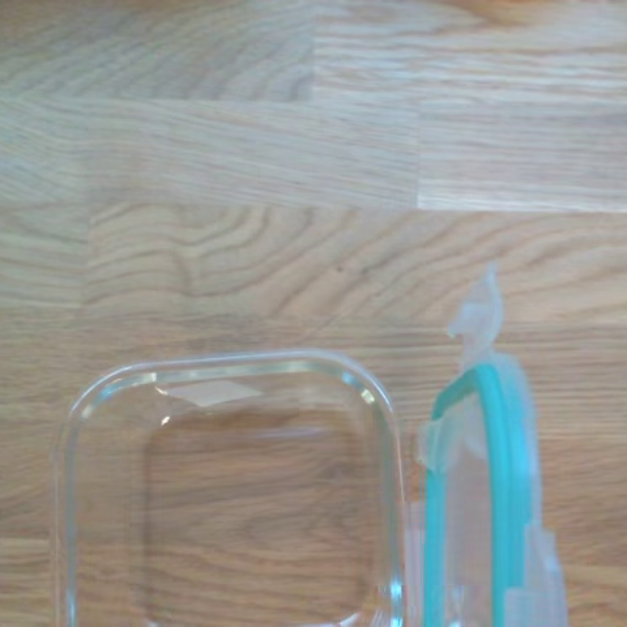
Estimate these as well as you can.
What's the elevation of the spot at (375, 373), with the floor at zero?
Its height is 0.0 cm.
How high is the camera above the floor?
The camera is at 34.4 cm.
